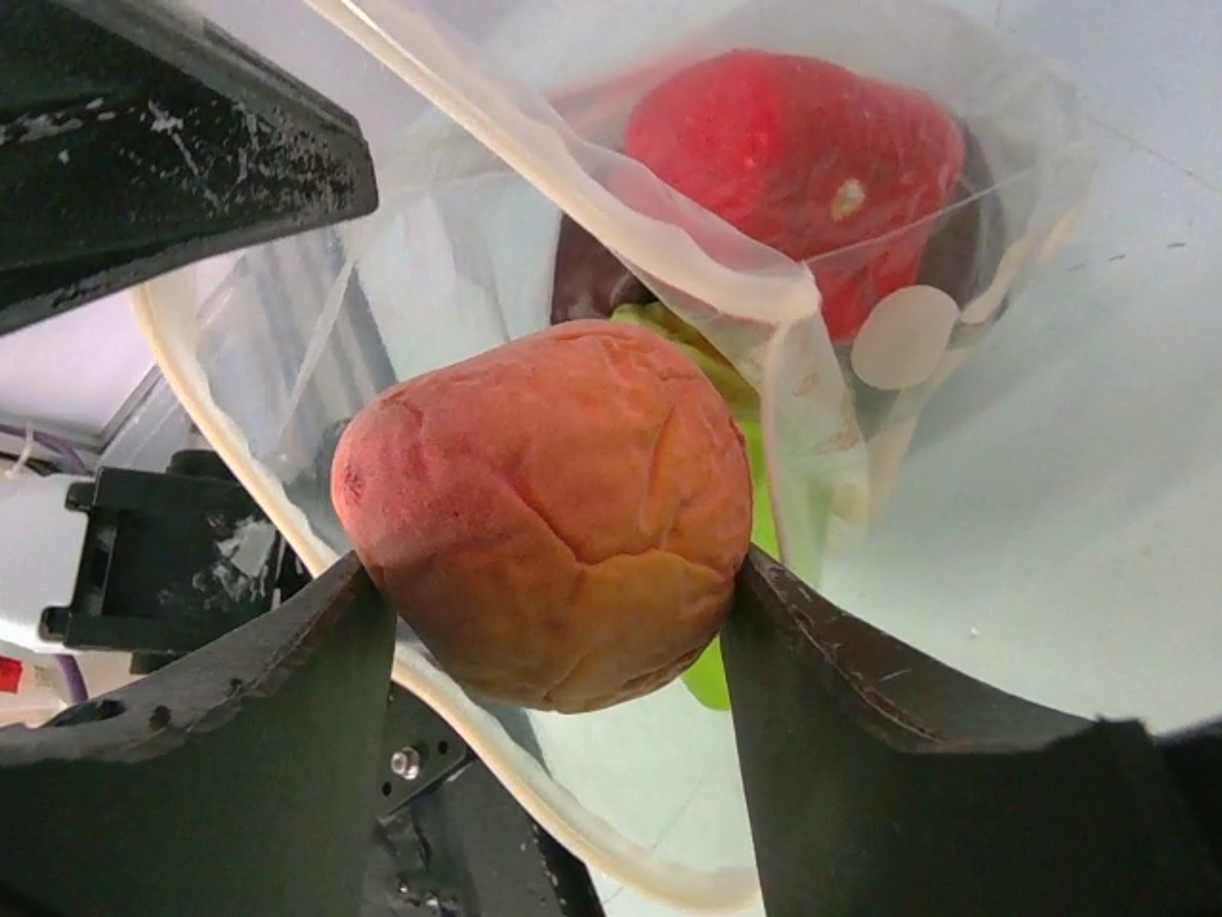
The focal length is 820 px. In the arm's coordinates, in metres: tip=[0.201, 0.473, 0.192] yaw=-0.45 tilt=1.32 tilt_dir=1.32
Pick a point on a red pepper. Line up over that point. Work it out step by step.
Red pepper: at (812, 151)
Going straight down, the gripper lands at: (561, 556)
Offset right in the image ≈ 0.043 m
Offset up in the image ≈ 0.095 m
Image right, in the arm's axes = (cos(yaw), sin(yaw)) = (cos(-0.45), sin(-0.45)) = (0.900, -0.435)
Image up, in the arm's axes = (-sin(yaw), cos(yaw)) = (0.435, 0.900)
Move = offset right × image right + offset up × image up = 0.043 × (0.900, -0.435) + 0.095 × (0.435, 0.900) = (0.080, 0.067) m
Goal = tip + move = (0.201, 0.473) + (0.080, 0.067) = (0.281, 0.540) m
Length of the move = √(0.080² + 0.067²) = 0.104 m
Lined up already (within 0.02 m)? 0.104 ≥ 0.02, so no
